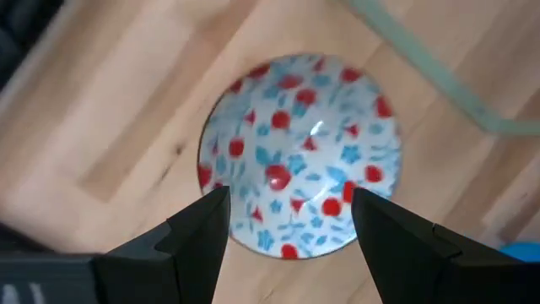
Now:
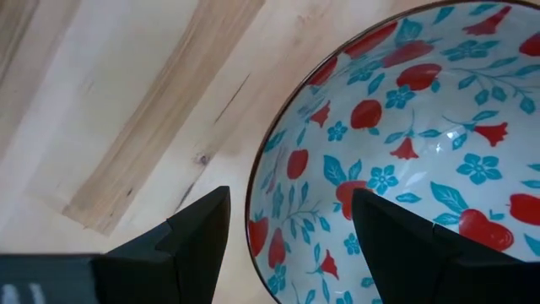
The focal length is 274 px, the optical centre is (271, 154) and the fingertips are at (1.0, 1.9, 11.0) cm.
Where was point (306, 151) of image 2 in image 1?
[243, 142]
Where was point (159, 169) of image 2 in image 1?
[148, 156]
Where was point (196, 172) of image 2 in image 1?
[172, 159]
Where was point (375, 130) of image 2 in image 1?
[288, 130]
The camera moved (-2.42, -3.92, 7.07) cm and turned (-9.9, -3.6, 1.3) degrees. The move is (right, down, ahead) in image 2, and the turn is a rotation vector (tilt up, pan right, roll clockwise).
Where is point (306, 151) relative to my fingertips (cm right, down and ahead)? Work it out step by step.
Same point in image 1: (243, 142)
Lens distortion: small
With the camera's turn undone = (243, 142) rotated by (9.9, 3.6, -1.3) degrees = (259, 94)
Disparity in y = 94 - 151 = -57 px
Pixels from centre = 94 - 154 = -60 px
Depth = (focal length · move down - pixels from centre · move ahead) / disparity = (274 · (-3.92) - (-60) · 7.07) / (-57) = (-1074.08 - (-424.2)) / (-57) = -649.88 / (-57) = 11.4 cm
Right of the camera = (x - centre x) · depth / focal length = (306 - 271) · 11.4 / 274 = 1.5 cm
Down from the camera = (y - centre y) · depth / focal length = (151 - 154) · 11.4 / 274 = -0.1 cm
Offset = (right, down, depth) - fingertips = (1.5, -0.1, 11.4) - (1.0, 1.9, 11.0) = (0.5, -2.0, 0.4) cm
Is that point where the fingertips would close? maybe
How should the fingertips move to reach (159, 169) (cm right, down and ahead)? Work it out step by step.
Same point in image 1: (148, 156)
Lens distortion: small
With the camera's turn undone = (148, 156) rotated by (9.9, 3.6, -1.3) degrees = (166, 111)
Disparity in y = 111 - 169 = -58 px
Pixels from centre = 111 - 154 = -43 px
Depth = (focal length · move down - pixels from centre · move ahead) / disparity = (274 · (-3.92) - (-43) · 7.07) / (-58) = (-1074.08 - (-304.01)) / (-58) = -770.07 / (-58) = 13.3 cm
Right of the camera = (x - centre x) · depth / focal length = (159 - 271) · 13.3 / 274 = -5.4 cm
Down from the camera = (y - centre y) · depth / focal length = (169 - 154) · 13.3 / 274 = 0.7 cm
Offset = (right, down, depth) - fingertips = (-5.4, 0.7, 13.3) - (1.0, 1.9, 11.0) = (-6.4, -1.2, 2.3) cm
Is that point where the fingertips would close? no
